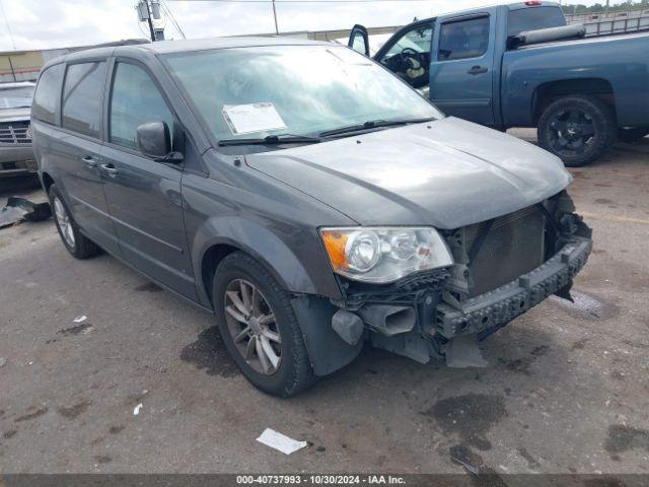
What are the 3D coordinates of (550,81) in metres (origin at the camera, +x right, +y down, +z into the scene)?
(2.71, -1.94, 6.46)

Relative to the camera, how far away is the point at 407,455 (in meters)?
2.40

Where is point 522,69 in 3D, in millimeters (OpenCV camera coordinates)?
(2450, -2149, 6641)

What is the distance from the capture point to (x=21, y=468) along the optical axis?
2.53 meters

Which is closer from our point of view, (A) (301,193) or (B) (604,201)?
(A) (301,193)

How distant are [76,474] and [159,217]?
144 cm

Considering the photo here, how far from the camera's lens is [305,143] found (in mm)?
2918

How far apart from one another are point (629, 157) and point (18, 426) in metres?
7.29

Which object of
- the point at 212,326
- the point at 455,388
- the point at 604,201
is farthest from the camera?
the point at 604,201

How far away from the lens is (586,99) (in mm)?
6340

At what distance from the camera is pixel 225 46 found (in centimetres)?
346

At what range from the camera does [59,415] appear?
289cm

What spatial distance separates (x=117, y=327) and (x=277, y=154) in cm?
194

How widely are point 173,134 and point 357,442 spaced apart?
187 cm

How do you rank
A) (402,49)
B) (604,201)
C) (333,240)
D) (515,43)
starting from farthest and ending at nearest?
1. (402,49)
2. (515,43)
3. (604,201)
4. (333,240)

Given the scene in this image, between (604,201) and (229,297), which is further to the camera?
(604,201)

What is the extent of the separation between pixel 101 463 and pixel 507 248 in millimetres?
2190

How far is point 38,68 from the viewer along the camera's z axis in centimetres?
4075

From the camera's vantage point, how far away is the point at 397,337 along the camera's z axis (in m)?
2.39

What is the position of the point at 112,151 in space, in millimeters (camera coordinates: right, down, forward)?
(-1434, -619, 3627)

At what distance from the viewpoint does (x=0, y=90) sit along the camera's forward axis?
972cm

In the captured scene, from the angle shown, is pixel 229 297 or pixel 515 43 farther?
pixel 515 43

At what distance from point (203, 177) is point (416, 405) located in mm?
1606
